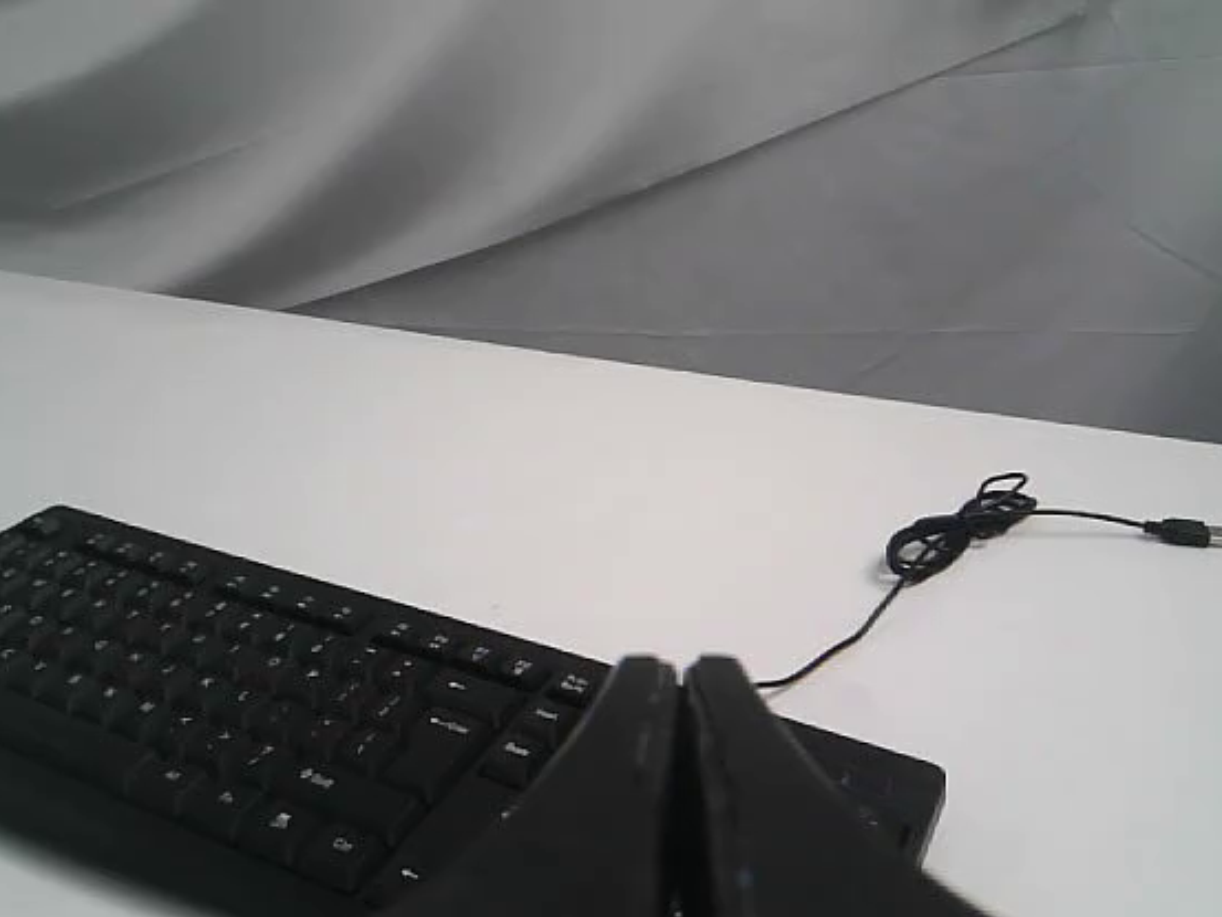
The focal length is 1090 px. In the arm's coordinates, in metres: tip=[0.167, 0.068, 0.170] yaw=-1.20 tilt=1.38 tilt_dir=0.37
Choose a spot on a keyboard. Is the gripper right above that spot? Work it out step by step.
Keyboard: pixel (270, 745)
Going straight down, the gripper lands: below the picture
Gap right in the picture ≈ -0.134 m
Gap up in the picture ≈ 0.186 m
Picture right, in the arm's axes = (cos(yaw), sin(yaw)) = (cos(-1.20), sin(-1.20)) = (0.362, -0.932)
Picture up, in the arm's axes = (-sin(yaw), cos(yaw)) = (0.932, 0.362)
Move = gap right * picture right + gap up * picture up = -0.134 * (0.362, -0.932) + 0.186 * (0.932, 0.362) = (0.125, 0.192) m
New position = tip + move = (0.167, 0.068) + (0.125, 0.192) = (0.292, 0.260) m
Distance to move = sqrt(0.125^2 + 0.192^2) = 0.229 m
Lined up (within 0.02 m)? 0.229 >= 0.02, so no
